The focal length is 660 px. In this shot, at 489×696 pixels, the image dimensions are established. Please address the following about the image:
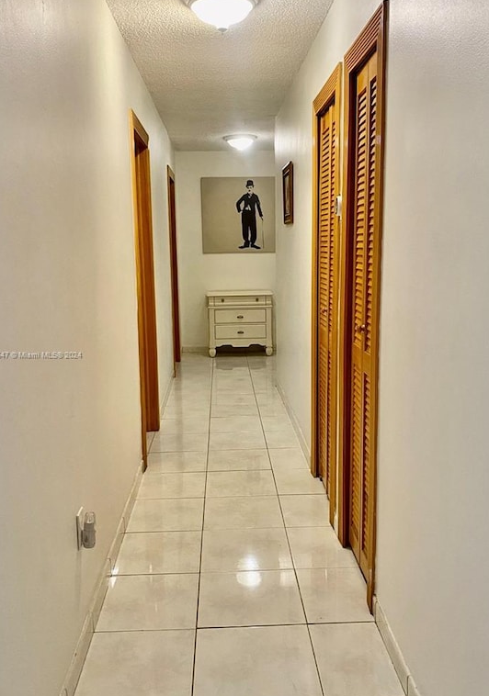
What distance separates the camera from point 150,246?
4457 mm

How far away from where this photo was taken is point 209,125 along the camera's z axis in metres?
5.82

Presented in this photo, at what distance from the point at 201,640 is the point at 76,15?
85.1 inches

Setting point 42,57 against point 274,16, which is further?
point 274,16

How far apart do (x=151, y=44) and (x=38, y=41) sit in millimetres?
1883

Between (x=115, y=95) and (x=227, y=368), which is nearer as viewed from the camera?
(x=115, y=95)

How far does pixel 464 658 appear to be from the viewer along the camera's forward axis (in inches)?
55.5

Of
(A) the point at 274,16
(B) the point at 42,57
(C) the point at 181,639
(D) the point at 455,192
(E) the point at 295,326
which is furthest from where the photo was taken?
(E) the point at 295,326

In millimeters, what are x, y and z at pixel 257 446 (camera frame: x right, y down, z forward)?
(88, 642, 4254)

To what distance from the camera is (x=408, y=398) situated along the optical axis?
182 centimetres

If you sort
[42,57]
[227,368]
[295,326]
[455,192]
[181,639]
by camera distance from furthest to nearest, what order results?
[227,368] > [295,326] > [181,639] > [42,57] > [455,192]

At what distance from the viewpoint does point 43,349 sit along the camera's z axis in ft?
5.69

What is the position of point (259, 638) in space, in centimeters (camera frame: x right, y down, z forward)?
(5, 98, 220)

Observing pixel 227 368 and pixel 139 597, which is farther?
pixel 227 368

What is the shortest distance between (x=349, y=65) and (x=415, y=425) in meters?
1.51

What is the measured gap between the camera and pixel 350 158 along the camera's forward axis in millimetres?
2556

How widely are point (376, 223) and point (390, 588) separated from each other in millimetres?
1172

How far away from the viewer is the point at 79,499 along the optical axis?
2.12m

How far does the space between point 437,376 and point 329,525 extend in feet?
5.47

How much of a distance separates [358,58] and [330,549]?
1.97 meters

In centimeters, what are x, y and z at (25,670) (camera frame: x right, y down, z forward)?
(-50, 73, 149)

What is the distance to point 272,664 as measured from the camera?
2057 millimetres

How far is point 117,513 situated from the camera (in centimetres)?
286
